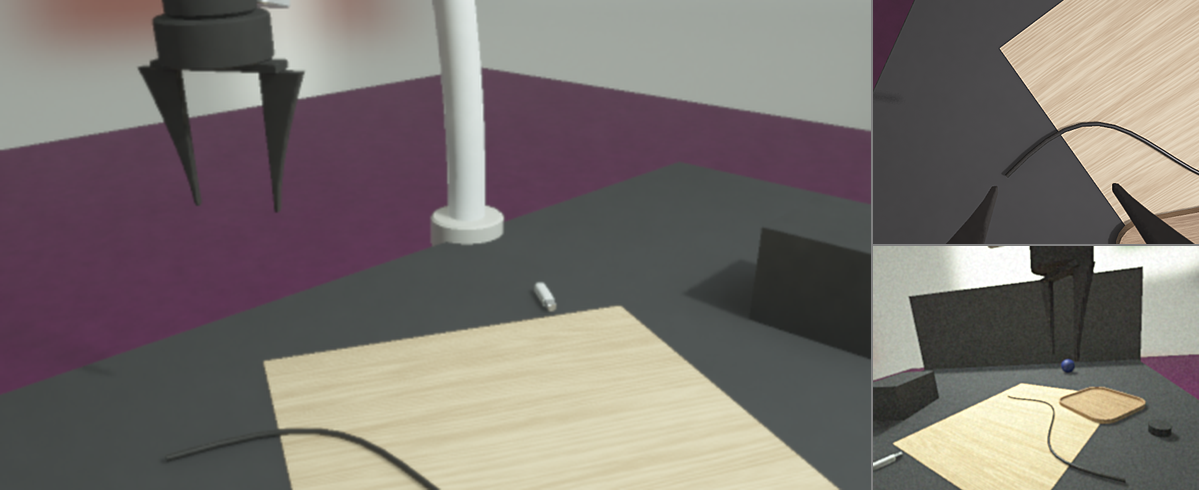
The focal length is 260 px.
Question: I'd like the distance from the camera to point (1023, 171).
Answer: Approximately 32.3 cm

Question: Quick one: depth of the tray at pixel (1195, 225)?
Answer: Approximately 33.5 cm

Question: Give me the depth of point (963, 184).
Answer: Approximately 32.4 cm

Question: At what distance from the camera does point (1160, 202) appear?
Answer: Approximately 33.2 cm

